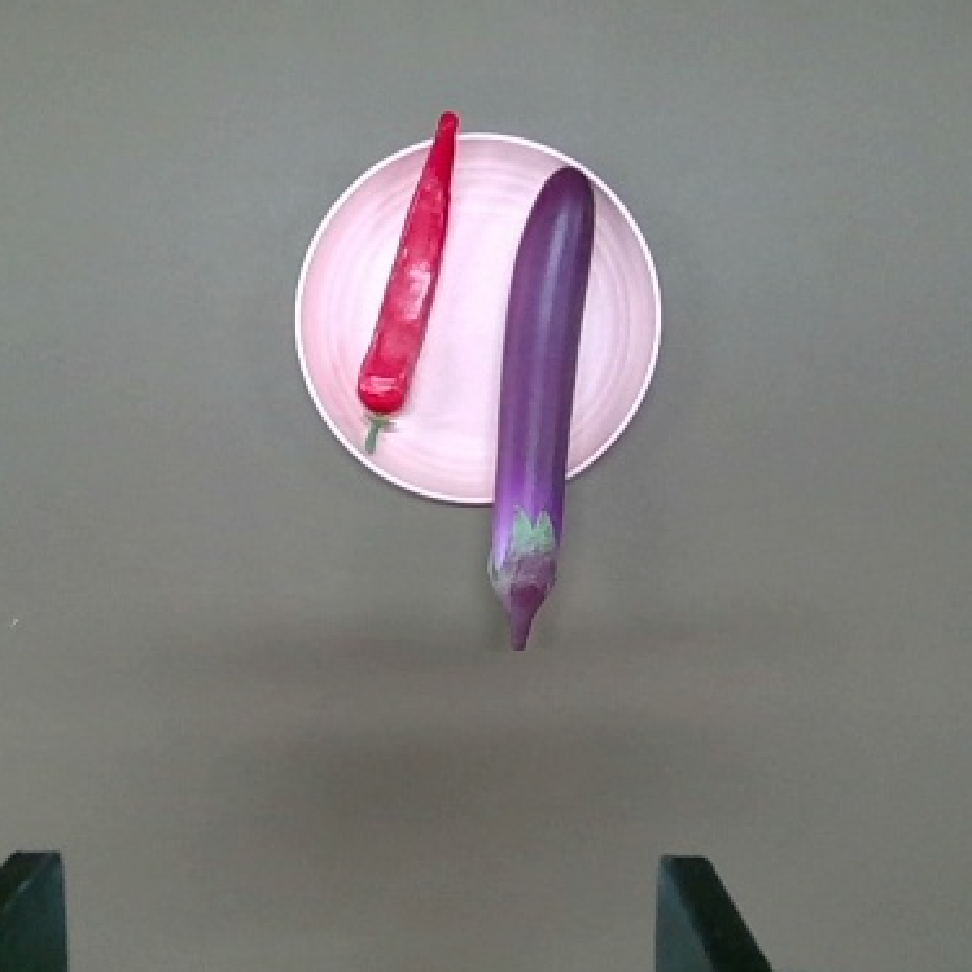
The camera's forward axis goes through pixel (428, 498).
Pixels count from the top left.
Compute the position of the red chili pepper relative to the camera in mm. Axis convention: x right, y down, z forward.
(-12, -100, 543)
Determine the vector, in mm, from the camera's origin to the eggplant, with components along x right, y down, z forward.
(65, -127, 507)
